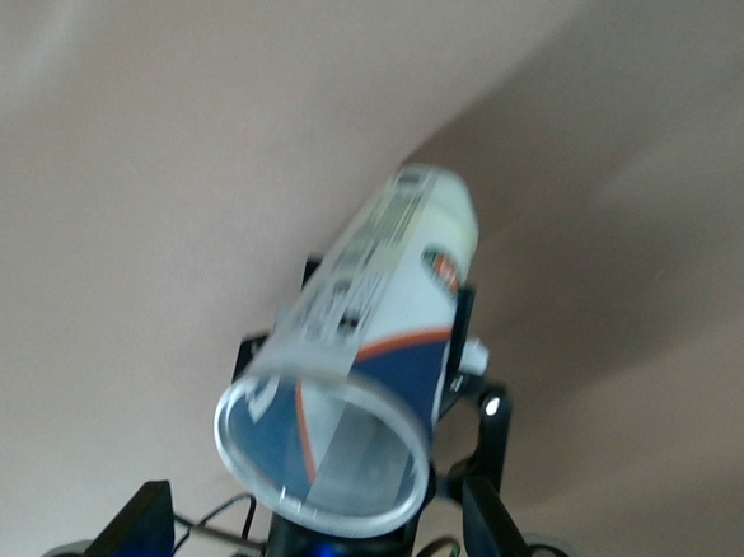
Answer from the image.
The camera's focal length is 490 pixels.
<question>Project the fingertip-to-can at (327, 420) vector onto the approach axis: how long is it?</question>
<answer>Roughly 1.6 cm.</answer>
<question>Work out how much the end effector should move sideways and vertically to point at the can.</question>
<answer>0.2 cm right / 1.7 cm up.</answer>
